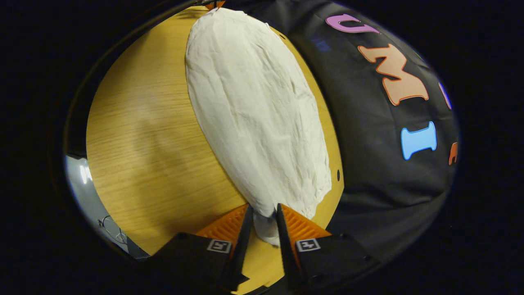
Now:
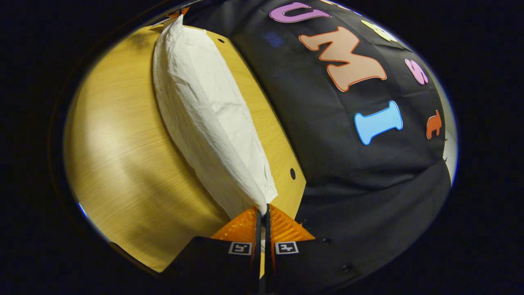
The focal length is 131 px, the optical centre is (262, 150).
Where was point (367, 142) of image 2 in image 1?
[407, 157]
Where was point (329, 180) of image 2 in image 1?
[365, 189]
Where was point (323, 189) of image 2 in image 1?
[357, 197]
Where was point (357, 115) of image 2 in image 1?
[404, 130]
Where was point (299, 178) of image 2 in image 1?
[341, 182]
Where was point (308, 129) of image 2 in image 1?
[360, 135]
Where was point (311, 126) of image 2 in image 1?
[362, 132]
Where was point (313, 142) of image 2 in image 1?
[361, 149]
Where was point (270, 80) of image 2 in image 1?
[330, 82]
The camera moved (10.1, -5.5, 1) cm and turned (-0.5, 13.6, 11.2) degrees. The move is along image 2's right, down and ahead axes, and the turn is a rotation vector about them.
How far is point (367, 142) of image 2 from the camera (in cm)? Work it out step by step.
In image 1: (407, 157)
Lens distortion: too large to triangulate
Depth by eye ≈ 51.0 cm
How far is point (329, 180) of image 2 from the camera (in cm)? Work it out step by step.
In image 1: (365, 189)
Lens distortion: too large to triangulate
Depth by eye ≈ 70.0 cm
